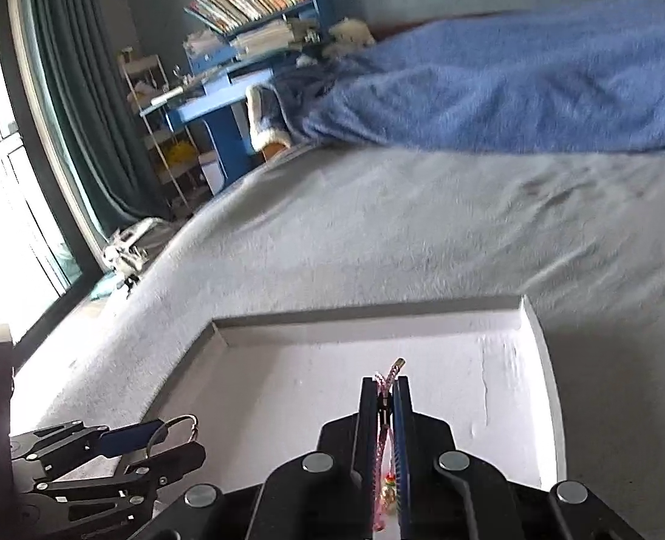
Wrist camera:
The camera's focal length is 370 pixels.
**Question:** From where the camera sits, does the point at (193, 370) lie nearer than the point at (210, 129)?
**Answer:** Yes.

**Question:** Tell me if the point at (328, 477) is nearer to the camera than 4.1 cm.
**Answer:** No.

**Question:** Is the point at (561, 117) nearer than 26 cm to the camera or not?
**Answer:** No.

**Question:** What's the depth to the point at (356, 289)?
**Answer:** 39.8 cm.

